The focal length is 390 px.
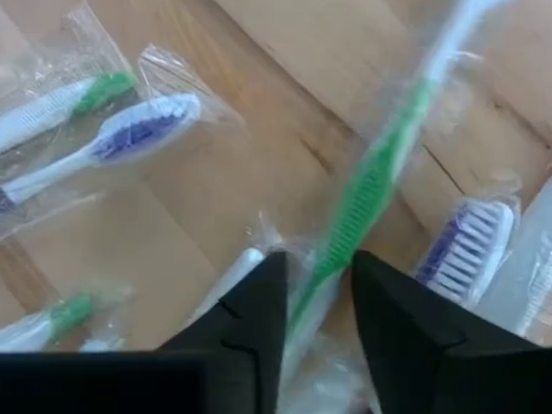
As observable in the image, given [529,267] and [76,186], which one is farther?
[76,186]

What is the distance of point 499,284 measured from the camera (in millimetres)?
96

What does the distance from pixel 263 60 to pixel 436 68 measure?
0.159 feet

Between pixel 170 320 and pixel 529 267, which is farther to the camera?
pixel 170 320

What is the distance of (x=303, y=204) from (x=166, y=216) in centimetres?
4.1

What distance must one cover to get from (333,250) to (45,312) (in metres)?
0.08

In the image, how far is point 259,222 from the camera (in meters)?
0.11

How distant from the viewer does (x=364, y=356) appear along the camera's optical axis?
0.10 metres

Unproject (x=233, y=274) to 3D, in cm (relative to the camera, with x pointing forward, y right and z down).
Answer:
(11.3, -1.2, 1.9)

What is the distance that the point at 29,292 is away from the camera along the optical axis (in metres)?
0.12

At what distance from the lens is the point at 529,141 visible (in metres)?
0.10

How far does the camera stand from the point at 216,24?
0.12 meters

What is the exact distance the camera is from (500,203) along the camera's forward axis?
103mm

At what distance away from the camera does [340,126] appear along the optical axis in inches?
4.37

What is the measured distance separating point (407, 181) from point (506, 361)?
67 millimetres

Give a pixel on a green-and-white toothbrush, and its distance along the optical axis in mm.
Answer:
(371,188), 102 mm

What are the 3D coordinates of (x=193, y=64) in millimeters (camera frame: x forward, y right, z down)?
(116, -24, -42)
